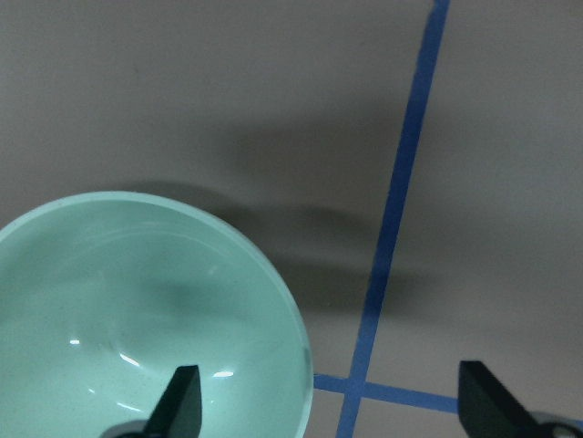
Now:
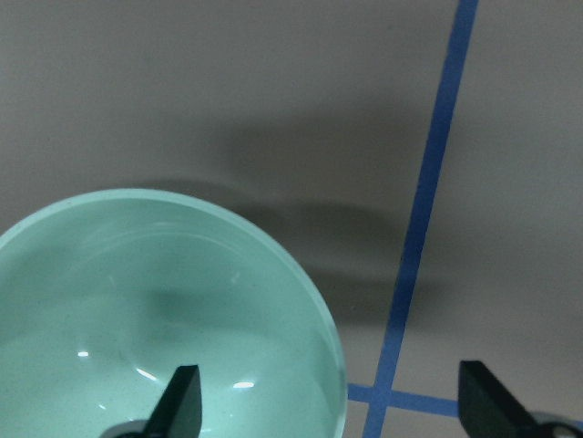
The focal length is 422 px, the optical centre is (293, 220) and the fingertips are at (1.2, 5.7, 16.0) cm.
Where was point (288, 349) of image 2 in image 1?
[265, 342]
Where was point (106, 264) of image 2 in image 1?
[96, 259]
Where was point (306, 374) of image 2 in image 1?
[281, 366]
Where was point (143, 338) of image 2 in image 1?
[131, 328]
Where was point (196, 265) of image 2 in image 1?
[180, 261]
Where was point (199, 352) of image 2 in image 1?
[184, 343]
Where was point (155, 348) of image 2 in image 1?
[142, 337]
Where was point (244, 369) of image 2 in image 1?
[225, 359]
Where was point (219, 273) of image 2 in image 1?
[203, 269]
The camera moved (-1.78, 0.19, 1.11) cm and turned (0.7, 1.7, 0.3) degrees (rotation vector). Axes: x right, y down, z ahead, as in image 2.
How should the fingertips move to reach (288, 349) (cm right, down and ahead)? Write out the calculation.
In image 1: (265, 342)
Lens distortion: small
Corrected for the turn = (265, 342) rotated by (-0.7, -1.7, -0.3) degrees = (253, 348)
Disparity in x = 253 - 288 = -35 px
Pixels from centre = 253 - 293 = -40 px
Depth = (focal length · move right - pixels from centre · move ahead) / disparity = (422 · (-1.78) - (-40) · 1.11) / (-35) = (-751.16 - (-44.4)) / (-35) = -706.76 / (-35) = 20.2 cm
Right of the camera = (x - centre x) · depth / focal length = (288 - 293) · 20.2 / 422 = -0.2 cm
Down from the camera = (y - centre y) · depth / focal length = (349 - 220) · 20.2 / 422 = 6.2 cm
From the fingertips = (right, down, depth) - fingertips = (-0.2, 6.2, 20.2) - (1.2, 5.7, 16.0) = (-1.4, 0.5, 4.2) cm
Would closing now pinch that exact spot? no
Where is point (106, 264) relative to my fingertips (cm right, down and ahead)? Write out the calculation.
In image 1: (96, 259)
Lens distortion: small
Corrected for the turn = (96, 259) rotated by (-0.7, -1.7, -0.3) degrees = (81, 266)
Disparity in x = 81 - 106 = -25 px
Pixels from centre = 81 - 293 = -212 px
Depth = (focal length · move right - pixels from centre · move ahead) / disparity = (422 · (-1.78) - (-212) · 1.11) / (-25) = (-751.16 - (-235.32)) / (-25) = -515.84 / (-25) = 20.6 cm
Right of the camera = (x - centre x) · depth / focal length = (106 - 293) · 20.6 / 422 = -9.1 cm
Down from the camera = (y - centre y) · depth / focal length = (264 - 220) · 20.6 / 422 = 2.1 cm
From the fingertips = (right, down, depth) - fingertips = (-9.1, 2.1, 20.6) - (1.2, 5.7, 16.0) = (-10.3, -3.6, 4.6) cm
Would closing now pinch that exact spot? no
